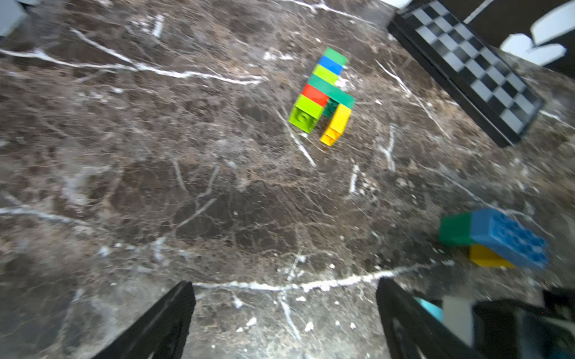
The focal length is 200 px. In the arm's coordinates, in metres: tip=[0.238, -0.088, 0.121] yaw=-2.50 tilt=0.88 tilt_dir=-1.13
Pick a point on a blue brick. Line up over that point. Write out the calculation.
Blue brick: pixel (498, 232)
Going straight down, the gripper lands at: (255, 275)
Offset right in the image ≈ 0.232 m
Offset up in the image ≈ 0.035 m
Image right, in the arm's axes = (cos(yaw), sin(yaw)) = (cos(-2.50), sin(-2.50)) = (-0.801, -0.598)
Image up, in the arm's axes = (-sin(yaw), cos(yaw)) = (0.598, -0.801)
Move = offset right · image right + offset up · image up = 0.232 · (-0.801, -0.598) + 0.035 · (0.598, -0.801) = (-0.165, -0.167) m
Target = tip + move = (0.238, -0.088) + (-0.165, -0.167) = (0.073, -0.255) m
Length of the move = √((-0.165)² + (-0.167)²) = 0.235 m
Lined up before the move (within 0.02 m)? 0.235 ≥ 0.02, so no
